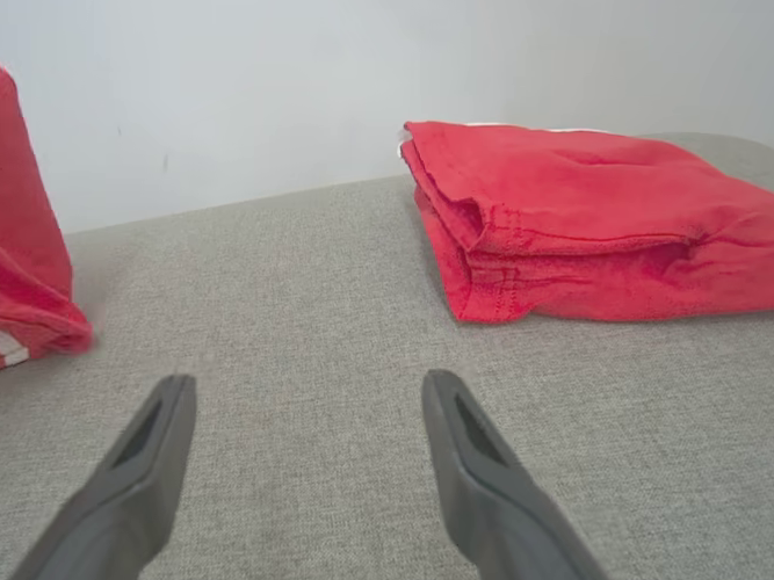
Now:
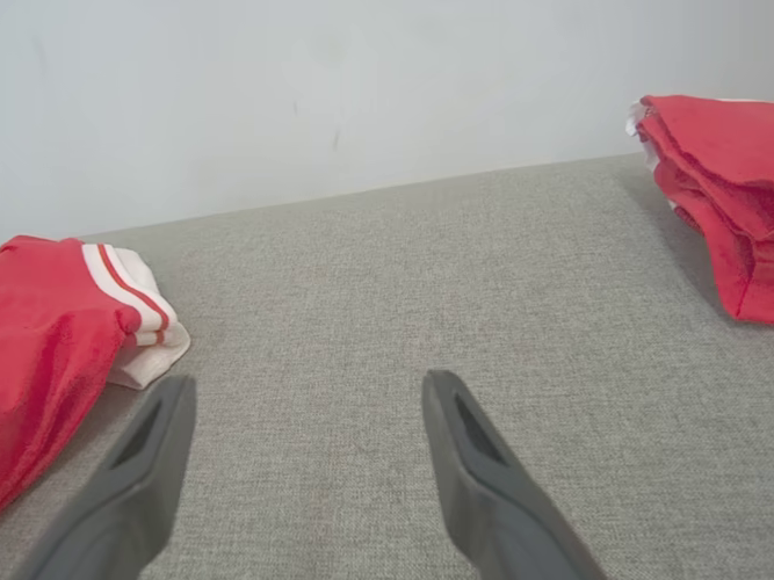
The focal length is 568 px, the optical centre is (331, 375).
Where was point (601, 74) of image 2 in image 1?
[406, 98]
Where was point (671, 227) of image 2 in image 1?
[426, 240]
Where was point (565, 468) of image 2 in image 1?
[300, 466]
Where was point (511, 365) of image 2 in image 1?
[270, 376]
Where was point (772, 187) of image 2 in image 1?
[475, 204]
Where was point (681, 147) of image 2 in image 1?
[426, 169]
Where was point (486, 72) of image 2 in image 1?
[301, 96]
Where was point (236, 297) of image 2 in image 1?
hidden
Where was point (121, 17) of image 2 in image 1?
out of view
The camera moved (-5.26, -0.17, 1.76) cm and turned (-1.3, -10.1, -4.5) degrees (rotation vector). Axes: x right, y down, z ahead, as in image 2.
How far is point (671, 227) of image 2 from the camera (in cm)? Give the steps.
In image 1: (426, 240)
Lens distortion: small
Corrected for the turn = (426, 240) rotated by (1.3, 10.1, 4.5) degrees = (546, 232)
Shift in x = 546 - 671 = -125 px
Pixels from centre = 546 - 331 = 215 px
Depth = (focal length × move right - pixels from centre × move ahead) / shift = (568 × (-5.26) - 215 × 1.76) / (-125) = (-2987.68 - 378.4) / (-125) = -3366.08 / (-125) = 26.9 cm
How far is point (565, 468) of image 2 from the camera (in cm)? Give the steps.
In image 1: (300, 466)
Lens distortion: small
Corrected for the turn = (300, 466) rotated by (1.3, 10.1, 4.5) degrees = (394, 454)
Shift in x = 394 - 565 = -171 px
Pixels from centre = 394 - 331 = 63 px
Depth = (focal length × move right - pixels from centre × move ahead) / shift = (568 × (-5.26) - 63 × 1.76) / (-171) = (-2987.68 - 110.88) / (-171) = -3098.56 / (-171) = 18.1 cm
